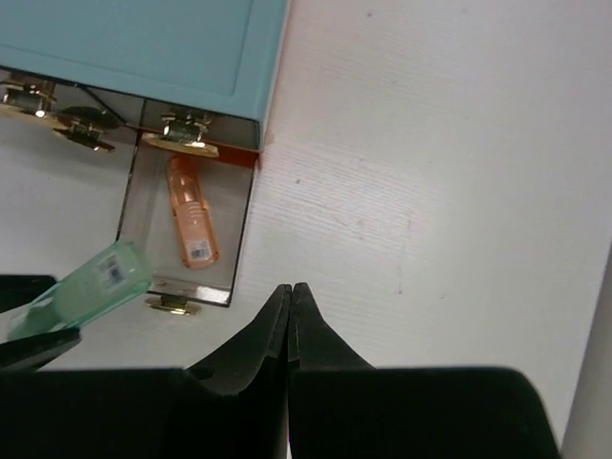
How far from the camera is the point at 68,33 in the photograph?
0.191 meters

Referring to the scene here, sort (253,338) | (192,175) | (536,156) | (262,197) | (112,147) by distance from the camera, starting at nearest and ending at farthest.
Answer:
(253,338)
(112,147)
(192,175)
(262,197)
(536,156)

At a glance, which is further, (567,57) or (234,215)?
(567,57)

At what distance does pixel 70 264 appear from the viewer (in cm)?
32.6

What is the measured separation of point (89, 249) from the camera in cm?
32.8

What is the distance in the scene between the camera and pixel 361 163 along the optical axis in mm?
353

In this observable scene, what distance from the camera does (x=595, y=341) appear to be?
0.369 m

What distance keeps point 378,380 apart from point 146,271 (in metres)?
0.182

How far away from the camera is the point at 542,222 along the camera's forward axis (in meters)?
0.367

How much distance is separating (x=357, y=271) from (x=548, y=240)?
0.173 metres

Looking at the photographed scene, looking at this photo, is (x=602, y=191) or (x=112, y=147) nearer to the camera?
(x=112, y=147)

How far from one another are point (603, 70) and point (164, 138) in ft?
1.274

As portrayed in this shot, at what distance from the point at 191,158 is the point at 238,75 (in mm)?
147

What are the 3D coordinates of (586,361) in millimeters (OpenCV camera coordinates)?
(250, 118, 370)

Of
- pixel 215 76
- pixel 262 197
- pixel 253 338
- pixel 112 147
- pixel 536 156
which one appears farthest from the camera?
pixel 536 156

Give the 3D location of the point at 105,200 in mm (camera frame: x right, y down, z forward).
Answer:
(-156, -23, 330)

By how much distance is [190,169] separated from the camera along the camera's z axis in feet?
1.056

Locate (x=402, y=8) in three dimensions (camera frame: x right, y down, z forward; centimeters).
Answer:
(8.2, -18.8, 36.1)

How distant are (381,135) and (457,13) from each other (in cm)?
12.8

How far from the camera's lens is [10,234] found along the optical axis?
1.056 ft

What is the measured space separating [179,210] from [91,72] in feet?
0.455

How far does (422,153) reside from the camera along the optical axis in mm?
358

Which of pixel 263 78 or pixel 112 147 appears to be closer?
pixel 263 78
